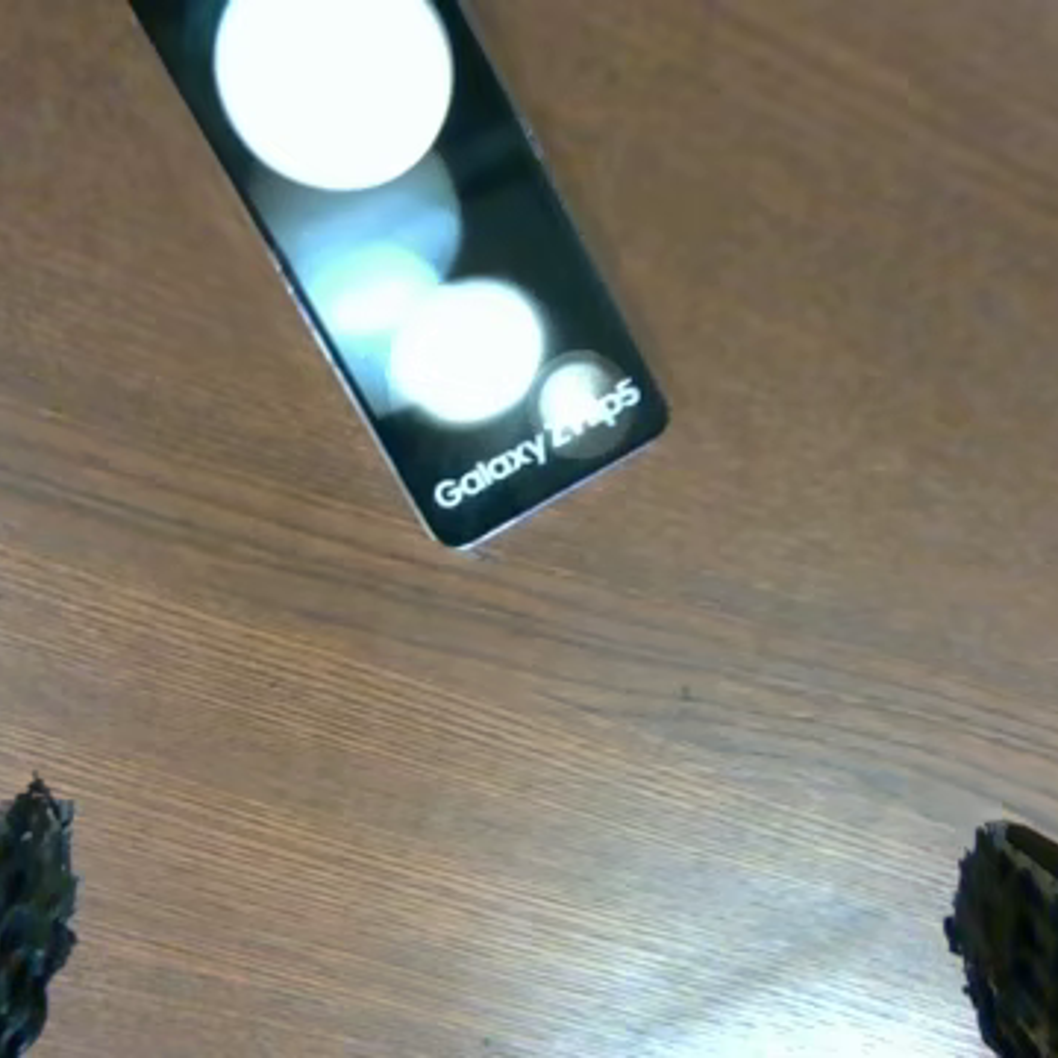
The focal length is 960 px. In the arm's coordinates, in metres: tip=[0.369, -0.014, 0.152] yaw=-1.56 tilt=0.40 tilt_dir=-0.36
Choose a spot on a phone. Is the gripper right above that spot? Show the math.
Phone: at (345, 92)
Spot straight below the gripper: (437, 602)
Offset right in the picture ≈ -0.024 m
Offset up in the picture ≈ 0.131 m
Picture right, in the arm's axes = (cos(yaw), sin(yaw)) = (cos(-1.56), sin(-1.56)) = (0.011, -1.000)
Picture up, in the arm's axes = (-sin(yaw), cos(yaw)) = (1.000, 0.011)
Move = offset right × picture right + offset up × picture up = -0.024 × (0.011, -1.000) + 0.131 × (1.000, 0.011) = (0.131, 0.025) m
Goal = tip + move = (0.369, -0.014) + (0.131, 0.025) = (0.500, 0.011) m
Distance to move = √(0.131² + 0.025²) = 0.133 m
Lined up (within 0.02 m)? 0.133 ≥ 0.02, so no
